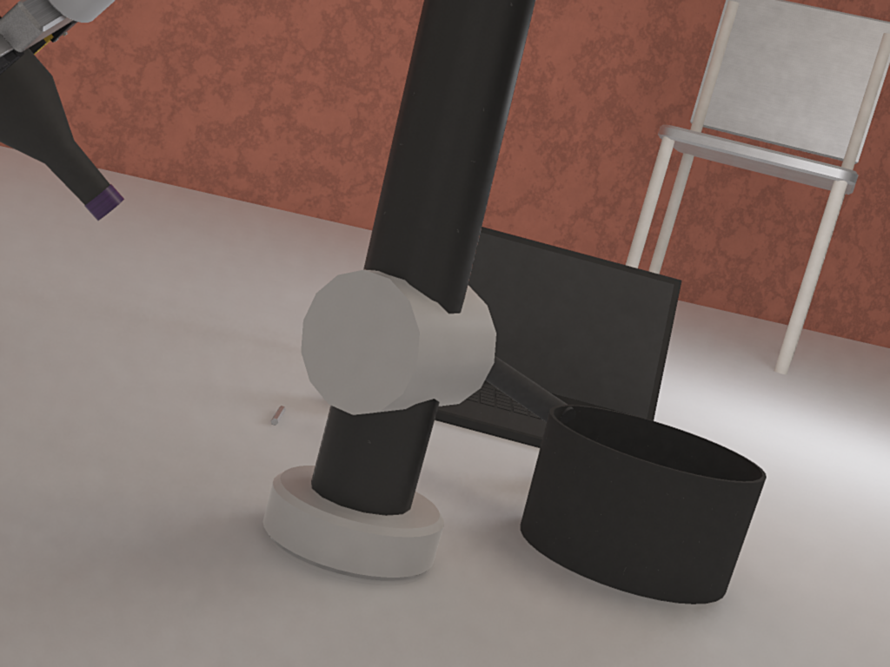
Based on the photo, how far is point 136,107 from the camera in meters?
2.995

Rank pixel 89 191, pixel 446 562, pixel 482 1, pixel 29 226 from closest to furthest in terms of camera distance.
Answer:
pixel 482 1 → pixel 446 562 → pixel 89 191 → pixel 29 226

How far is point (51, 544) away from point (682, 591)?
17.01 inches

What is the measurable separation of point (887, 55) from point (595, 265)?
5.463 feet

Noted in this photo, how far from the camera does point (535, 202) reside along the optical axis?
3.573m

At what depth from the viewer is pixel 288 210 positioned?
3.240 m

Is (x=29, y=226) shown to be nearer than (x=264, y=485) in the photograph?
No

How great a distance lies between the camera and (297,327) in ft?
4.851

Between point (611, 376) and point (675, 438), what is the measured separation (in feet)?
1.470

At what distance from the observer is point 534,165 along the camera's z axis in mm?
3537

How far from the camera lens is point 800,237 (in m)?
4.065

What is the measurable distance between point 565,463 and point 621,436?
0.461ft

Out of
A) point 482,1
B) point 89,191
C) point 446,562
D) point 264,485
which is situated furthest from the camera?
point 89,191

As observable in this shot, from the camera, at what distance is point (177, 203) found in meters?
2.636

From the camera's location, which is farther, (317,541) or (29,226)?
(29,226)

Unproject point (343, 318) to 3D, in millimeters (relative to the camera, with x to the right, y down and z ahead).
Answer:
(-62, -9, 694)

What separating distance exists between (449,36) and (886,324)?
13.299 ft

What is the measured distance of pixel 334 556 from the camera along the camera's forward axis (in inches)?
27.23

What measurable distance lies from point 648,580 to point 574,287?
0.663 meters

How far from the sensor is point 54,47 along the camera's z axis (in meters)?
2.874

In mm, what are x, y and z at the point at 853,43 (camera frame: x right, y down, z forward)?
(993, -704, 2754)

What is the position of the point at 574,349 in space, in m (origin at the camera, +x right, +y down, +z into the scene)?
(0.160, 0.020, 1.398)
